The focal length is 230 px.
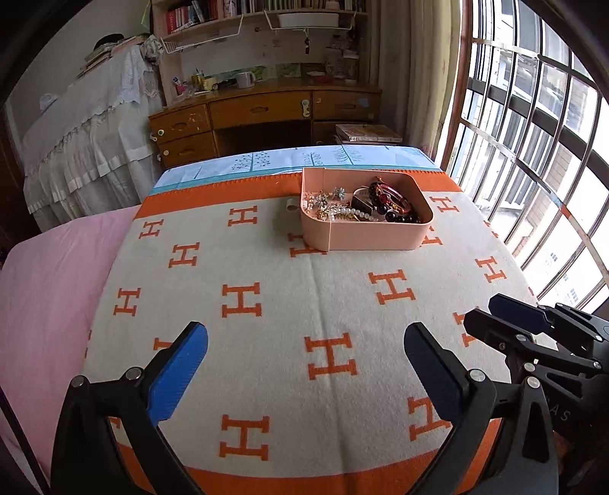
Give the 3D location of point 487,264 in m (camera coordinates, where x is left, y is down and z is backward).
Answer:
(-0.274, 0.009, -0.269)

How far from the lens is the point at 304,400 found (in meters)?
0.184

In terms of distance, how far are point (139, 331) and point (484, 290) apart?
0.447 meters

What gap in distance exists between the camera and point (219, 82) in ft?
3.770

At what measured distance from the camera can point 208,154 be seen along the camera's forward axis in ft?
3.567

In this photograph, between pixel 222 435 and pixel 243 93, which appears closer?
pixel 222 435

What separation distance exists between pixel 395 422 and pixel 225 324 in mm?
199

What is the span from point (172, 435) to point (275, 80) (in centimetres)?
157.8

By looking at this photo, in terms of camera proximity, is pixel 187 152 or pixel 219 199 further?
pixel 187 152

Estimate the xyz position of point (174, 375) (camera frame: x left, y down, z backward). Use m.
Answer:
(0.050, 0.045, -0.073)

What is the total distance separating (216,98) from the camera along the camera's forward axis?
86.2cm

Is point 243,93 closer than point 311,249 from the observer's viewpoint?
No

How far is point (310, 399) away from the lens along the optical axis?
185 millimetres

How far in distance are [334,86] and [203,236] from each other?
968 millimetres

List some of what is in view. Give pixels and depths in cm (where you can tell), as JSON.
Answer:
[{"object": "pink tray", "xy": [365, 238], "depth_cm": 27.9}, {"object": "H-patterned blanket", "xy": [267, 305], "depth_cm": 25.1}, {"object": "wooden desk", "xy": [267, 110], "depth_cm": 94.4}, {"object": "pink sheet", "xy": [50, 297]}, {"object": "black bead bracelet", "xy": [404, 218]}]

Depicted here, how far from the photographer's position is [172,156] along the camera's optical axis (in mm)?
1051

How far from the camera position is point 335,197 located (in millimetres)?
366

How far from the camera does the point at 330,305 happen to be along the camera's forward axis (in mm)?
248
